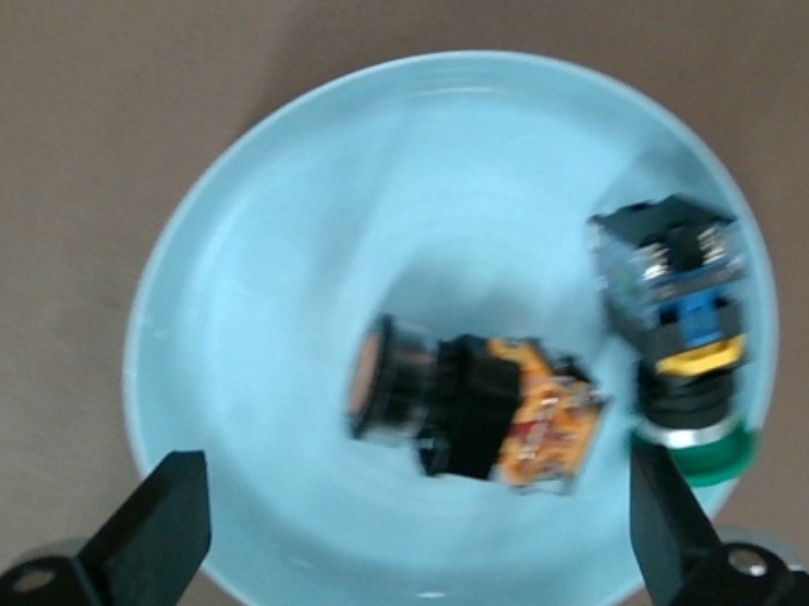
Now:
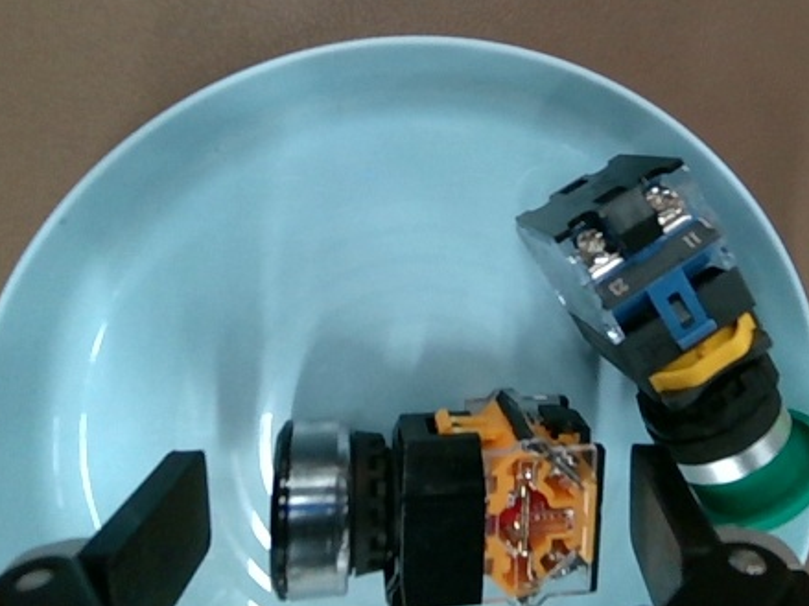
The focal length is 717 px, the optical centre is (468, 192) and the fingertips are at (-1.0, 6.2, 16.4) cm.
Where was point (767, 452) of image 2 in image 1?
[715, 435]
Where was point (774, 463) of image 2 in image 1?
[717, 444]
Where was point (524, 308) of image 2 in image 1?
[570, 280]
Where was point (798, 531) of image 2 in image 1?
[716, 493]
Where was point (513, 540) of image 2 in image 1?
[527, 445]
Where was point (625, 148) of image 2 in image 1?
[685, 187]
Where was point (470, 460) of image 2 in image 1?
[514, 380]
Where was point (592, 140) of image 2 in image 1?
[661, 174]
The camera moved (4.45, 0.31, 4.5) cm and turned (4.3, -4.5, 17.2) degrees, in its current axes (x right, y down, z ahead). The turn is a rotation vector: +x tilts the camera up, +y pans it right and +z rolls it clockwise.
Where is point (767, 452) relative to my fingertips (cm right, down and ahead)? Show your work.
In image 1: (715, 435)
Lens distortion: small
Without the rotation = (715, 435) rotated by (-4.3, 4.5, -17.2) degrees = (860, 407)
Parallax in x = 860 - 767 = 93 px
Pixels from centre = 860 - 468 = 392 px
Depth = (focal length × move right - pixels from centre × move ahead) / parallax = (717 × 4.45 - 392 × 4.5) / 93 = (3190.65 - 1764) / 93 = 1426.65 / 93 = 15.3 cm
Right of the camera = (x - centre x) × depth / focal length = (767 - 468) × 15.3 / 717 = 6.4 cm
Down from the camera = (y - centre y) × depth / focal length = (452 - 192) × 15.3 / 717 = 5.5 cm
From the fingertips = (right, down, depth) - fingertips = (6.4, 5.5, 15.3) - (-1.0, 6.2, 16.4) = (7.4, -0.7, -1.1) cm
Between the fingers? no
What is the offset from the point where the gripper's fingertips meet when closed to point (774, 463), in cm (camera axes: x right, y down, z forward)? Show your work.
In image 1: (717, 444)
Lens distortion: small
Without the rotation = (717, 444) rotated by (-4.3, 4.5, -17.2) degrees = (866, 415)
Parallax in x = 866 - 774 = 92 px
Pixels from centre = 866 - 468 = 398 px
Depth = (focal length × move right - pixels from centre × move ahead) / parallax = (717 × 4.45 - 398 × 4.5) / 92 = (3190.65 - 1791) / 92 = 1399.65 / 92 = 15.2 cm
Right of the camera = (x - centre x) × depth / focal length = (774 - 468) × 15.2 / 717 = 6.5 cm
Down from the camera = (y - centre y) × depth / focal length = (463 - 192) × 15.2 / 717 = 5.7 cm
From the fingertips = (right, down, depth) - fingertips = (6.5, 5.7, 15.2) - (-1.0, 6.2, 16.4) = (7.5, -0.5, -1.2) cm
Between the fingers? no
